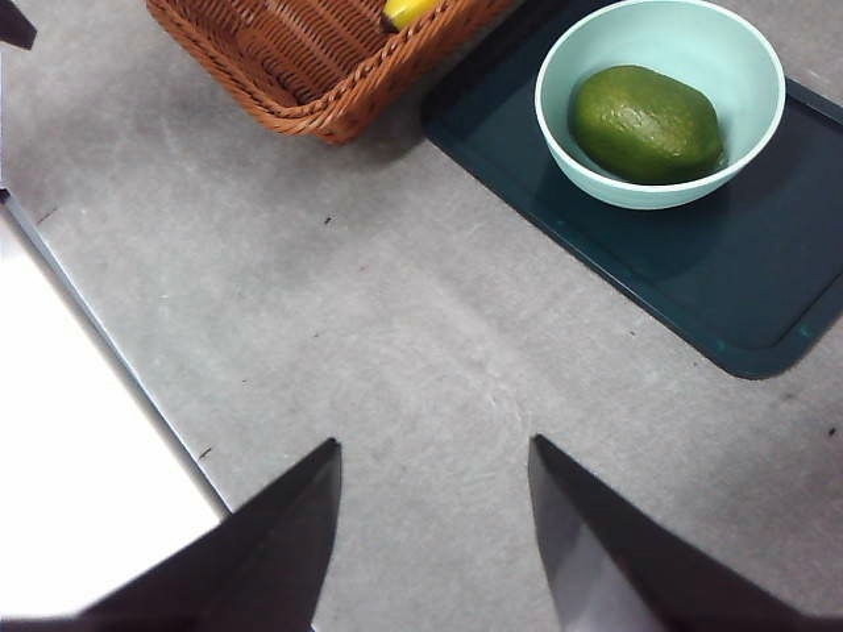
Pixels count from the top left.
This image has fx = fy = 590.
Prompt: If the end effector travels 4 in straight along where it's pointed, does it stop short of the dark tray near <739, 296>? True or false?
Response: True.

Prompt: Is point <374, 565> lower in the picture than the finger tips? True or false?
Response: True.

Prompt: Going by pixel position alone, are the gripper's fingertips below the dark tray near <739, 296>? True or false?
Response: True.

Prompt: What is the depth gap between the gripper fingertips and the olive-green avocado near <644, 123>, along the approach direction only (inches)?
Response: About 8.5 in.

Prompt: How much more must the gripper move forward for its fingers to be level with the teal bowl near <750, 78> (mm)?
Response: About 229 mm.

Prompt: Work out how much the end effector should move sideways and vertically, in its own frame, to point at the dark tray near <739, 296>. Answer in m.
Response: Right 0.161 m; down 0.033 m.

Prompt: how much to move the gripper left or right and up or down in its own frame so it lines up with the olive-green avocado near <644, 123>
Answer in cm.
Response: Right 10.8 cm; up 5.3 cm.

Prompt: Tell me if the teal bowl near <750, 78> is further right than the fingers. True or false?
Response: True.

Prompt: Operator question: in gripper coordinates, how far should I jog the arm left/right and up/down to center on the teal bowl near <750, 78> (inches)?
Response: Right 6.5 in; up 2.9 in.

